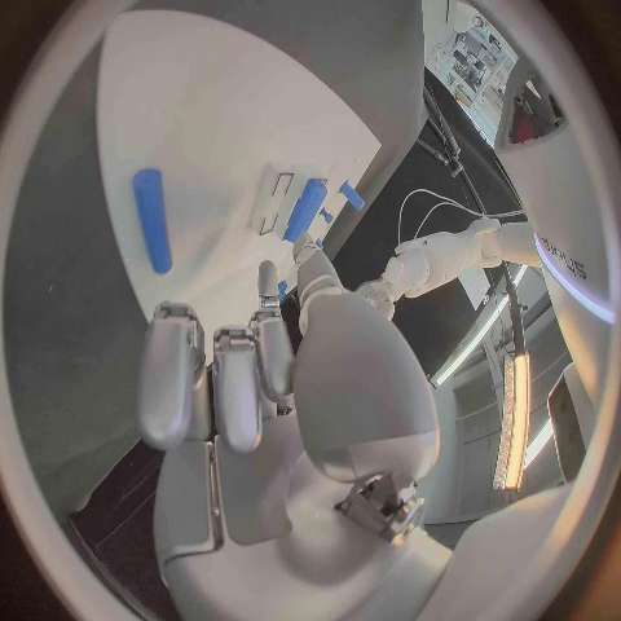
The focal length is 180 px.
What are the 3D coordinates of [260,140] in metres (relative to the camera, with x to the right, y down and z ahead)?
(-0.029, -0.089, 0.092)

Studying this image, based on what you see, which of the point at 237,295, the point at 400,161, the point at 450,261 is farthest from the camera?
the point at 400,161

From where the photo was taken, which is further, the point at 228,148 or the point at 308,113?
the point at 308,113

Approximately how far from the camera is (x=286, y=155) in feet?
0.40

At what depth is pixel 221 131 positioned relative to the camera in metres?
0.07

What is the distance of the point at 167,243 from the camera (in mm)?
75

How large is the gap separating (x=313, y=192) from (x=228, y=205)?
7.7cm

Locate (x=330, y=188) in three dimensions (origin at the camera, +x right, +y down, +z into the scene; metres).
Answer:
(0.037, -0.139, 0.225)

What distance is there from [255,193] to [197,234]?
5.3cm

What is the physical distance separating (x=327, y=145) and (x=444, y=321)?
1134mm

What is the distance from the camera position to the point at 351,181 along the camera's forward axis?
271mm

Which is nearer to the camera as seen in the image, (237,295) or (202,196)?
(202,196)

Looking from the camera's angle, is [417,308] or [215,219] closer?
[215,219]

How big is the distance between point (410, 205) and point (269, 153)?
0.74m

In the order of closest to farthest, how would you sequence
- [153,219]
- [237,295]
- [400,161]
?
[153,219], [237,295], [400,161]

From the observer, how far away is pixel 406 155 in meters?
0.53

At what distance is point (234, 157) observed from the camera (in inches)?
3.45

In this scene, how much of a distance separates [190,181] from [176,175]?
0.034 ft

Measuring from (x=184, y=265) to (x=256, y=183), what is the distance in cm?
7.6

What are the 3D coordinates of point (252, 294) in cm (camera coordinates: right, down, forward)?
(-8.5, -2.0, 28.1)

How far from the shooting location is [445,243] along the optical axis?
0.33 m

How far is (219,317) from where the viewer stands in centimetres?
22.9

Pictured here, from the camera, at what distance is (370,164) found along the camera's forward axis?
0.30 meters
